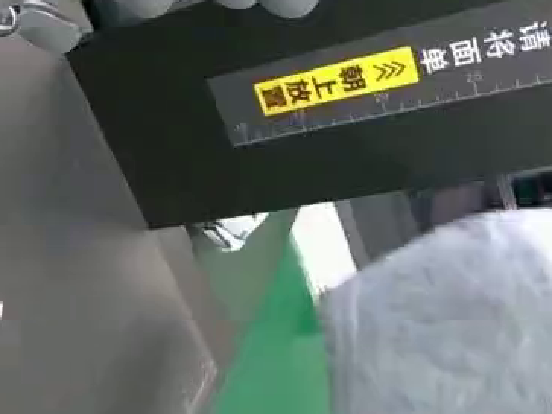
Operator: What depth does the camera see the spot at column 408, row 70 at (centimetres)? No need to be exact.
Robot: roughly 37 cm
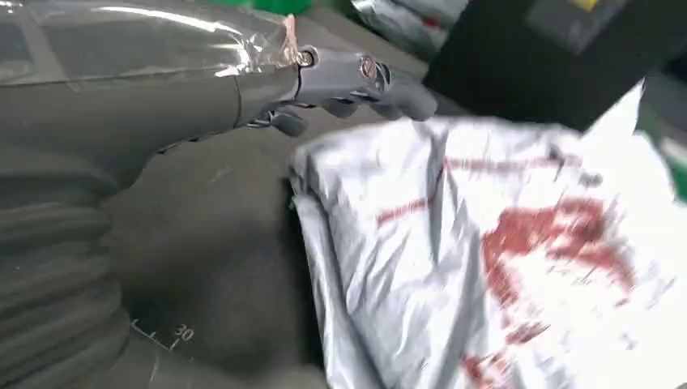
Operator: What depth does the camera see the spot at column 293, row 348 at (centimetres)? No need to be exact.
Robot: roughly 17 cm
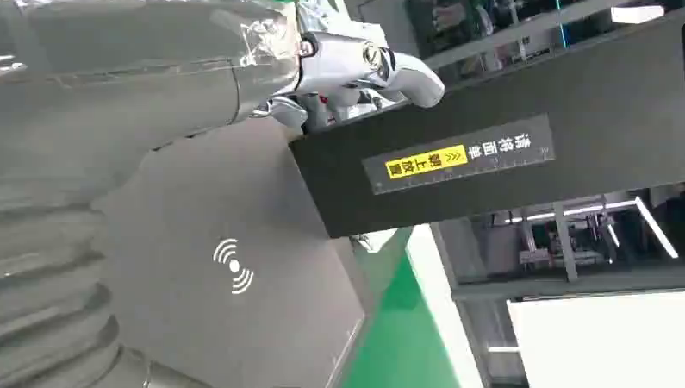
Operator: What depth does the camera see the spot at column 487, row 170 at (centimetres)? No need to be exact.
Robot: roughly 39 cm
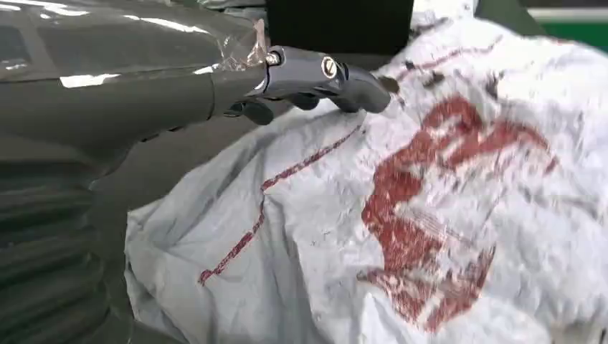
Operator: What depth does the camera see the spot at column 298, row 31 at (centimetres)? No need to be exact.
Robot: roughly 32 cm
